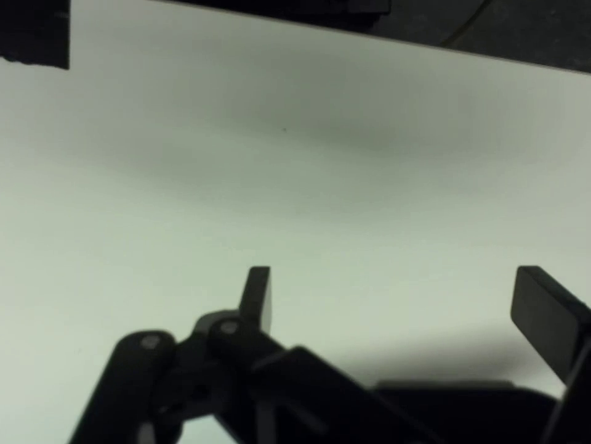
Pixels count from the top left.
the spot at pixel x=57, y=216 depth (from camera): 20.7 cm.
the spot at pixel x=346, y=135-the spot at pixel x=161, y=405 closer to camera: The spot at pixel x=161, y=405.
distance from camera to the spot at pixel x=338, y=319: 22.9 cm.
